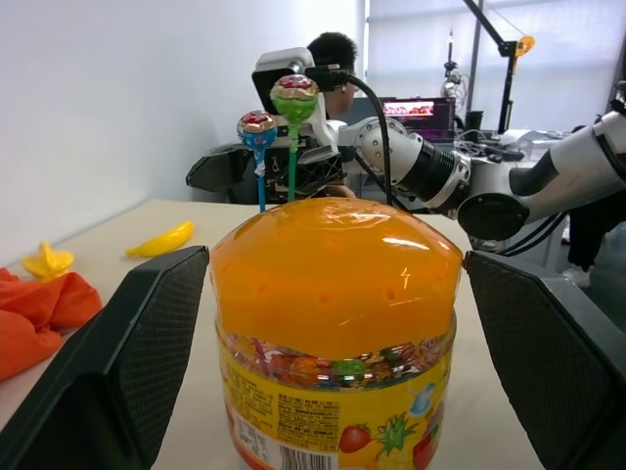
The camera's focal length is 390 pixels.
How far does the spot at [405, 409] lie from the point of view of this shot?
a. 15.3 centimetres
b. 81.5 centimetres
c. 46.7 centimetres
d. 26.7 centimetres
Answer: a. 15.3 centimetres
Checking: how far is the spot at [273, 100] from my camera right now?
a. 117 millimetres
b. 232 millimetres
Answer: b. 232 millimetres
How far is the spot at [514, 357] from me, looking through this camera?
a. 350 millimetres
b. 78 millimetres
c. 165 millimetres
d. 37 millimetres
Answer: b. 78 millimetres
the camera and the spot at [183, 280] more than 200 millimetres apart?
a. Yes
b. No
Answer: b. No
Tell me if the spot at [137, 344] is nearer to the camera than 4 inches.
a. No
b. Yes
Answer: b. Yes
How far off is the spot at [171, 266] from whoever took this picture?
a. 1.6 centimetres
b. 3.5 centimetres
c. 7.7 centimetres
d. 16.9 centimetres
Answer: c. 7.7 centimetres
